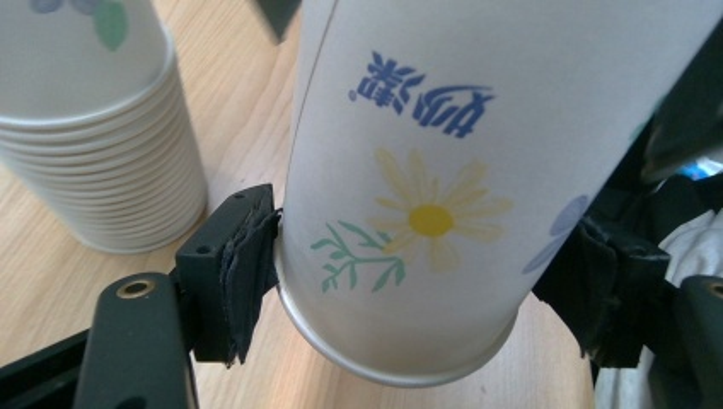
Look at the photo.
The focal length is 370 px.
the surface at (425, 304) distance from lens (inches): 2.8
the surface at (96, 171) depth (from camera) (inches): 5.3
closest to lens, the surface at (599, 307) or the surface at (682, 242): surface at (599, 307)
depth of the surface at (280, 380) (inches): 6.7
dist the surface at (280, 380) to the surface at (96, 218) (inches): 4.3
